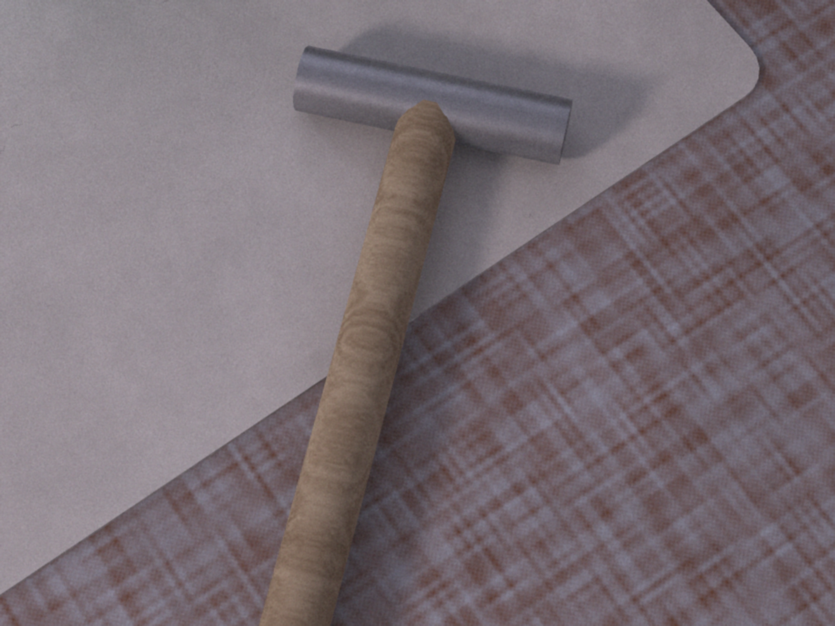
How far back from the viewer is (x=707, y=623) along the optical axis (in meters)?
0.632

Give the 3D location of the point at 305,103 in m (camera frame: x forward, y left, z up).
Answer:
(0.695, 0.045, 0.085)

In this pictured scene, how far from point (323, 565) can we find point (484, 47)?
0.779ft

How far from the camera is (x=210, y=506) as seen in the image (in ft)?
2.134

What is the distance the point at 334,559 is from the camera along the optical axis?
61.8cm

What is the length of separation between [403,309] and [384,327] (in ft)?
0.039

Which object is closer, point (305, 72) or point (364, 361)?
point (364, 361)

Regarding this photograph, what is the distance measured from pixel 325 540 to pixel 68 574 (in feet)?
0.332

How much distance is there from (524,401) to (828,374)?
119mm

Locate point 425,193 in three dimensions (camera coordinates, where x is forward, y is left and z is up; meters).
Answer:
(0.672, -0.003, 0.047)

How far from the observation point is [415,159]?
0.675m

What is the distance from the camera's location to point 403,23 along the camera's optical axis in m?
0.728

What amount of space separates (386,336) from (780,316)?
0.518ft

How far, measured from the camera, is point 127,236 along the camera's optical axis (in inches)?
27.20

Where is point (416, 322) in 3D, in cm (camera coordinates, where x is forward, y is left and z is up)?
(67.8, 0.1, -0.4)

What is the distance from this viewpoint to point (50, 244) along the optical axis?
690 millimetres

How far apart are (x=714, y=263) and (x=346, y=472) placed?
0.573 ft

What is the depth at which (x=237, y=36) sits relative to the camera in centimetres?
72.6

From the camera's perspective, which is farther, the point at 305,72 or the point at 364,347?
the point at 305,72

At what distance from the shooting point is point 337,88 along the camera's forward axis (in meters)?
0.688
